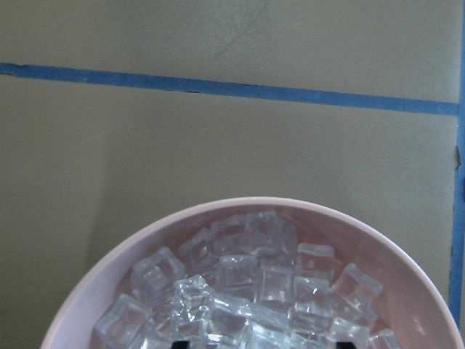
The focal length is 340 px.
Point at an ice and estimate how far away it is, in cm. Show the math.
Position in the image: (118, 327)
Edge pixels: (107, 312), (138, 334)
Span in the image = sqrt((138 - 107)^2 + (334 - 312)^2) = 38 px
Actual span ≈ 2.2 cm
Distance = focal length * actual span / span in the image = 340 * 2.2 / 38 = 19.7 cm
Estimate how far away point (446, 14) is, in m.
0.264
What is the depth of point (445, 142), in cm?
26.2
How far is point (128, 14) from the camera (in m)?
0.247
